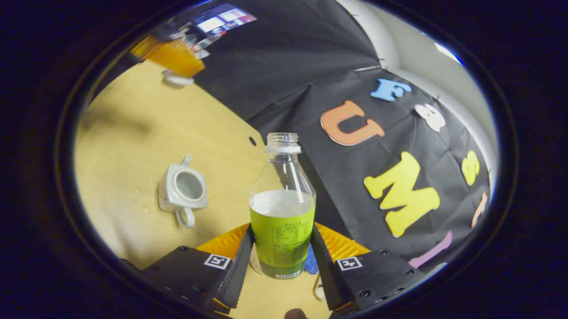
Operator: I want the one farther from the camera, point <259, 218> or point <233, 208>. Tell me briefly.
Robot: Point <233, 208>, by depth.
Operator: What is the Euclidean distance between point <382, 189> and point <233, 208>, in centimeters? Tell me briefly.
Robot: approx 59.4 cm
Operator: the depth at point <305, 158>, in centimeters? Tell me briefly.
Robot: Estimated at 71.4 cm.
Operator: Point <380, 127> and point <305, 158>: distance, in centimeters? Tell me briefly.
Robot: Around 47.5 cm, point to point.
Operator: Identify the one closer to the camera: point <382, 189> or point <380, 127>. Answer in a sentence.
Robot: Point <382, 189> is closer to the camera.
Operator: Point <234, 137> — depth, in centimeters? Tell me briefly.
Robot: Estimated at 60.5 cm.
